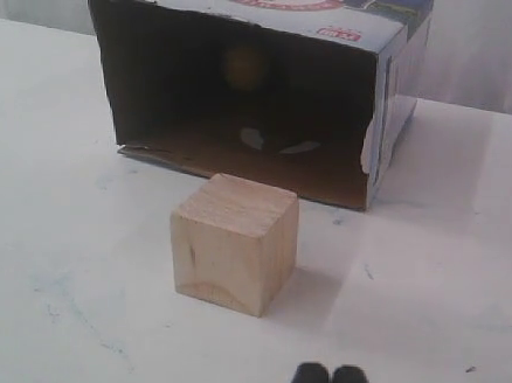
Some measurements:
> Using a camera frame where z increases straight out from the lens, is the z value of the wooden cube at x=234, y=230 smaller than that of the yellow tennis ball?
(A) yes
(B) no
A
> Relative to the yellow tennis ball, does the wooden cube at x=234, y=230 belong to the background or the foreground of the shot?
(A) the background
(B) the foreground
B
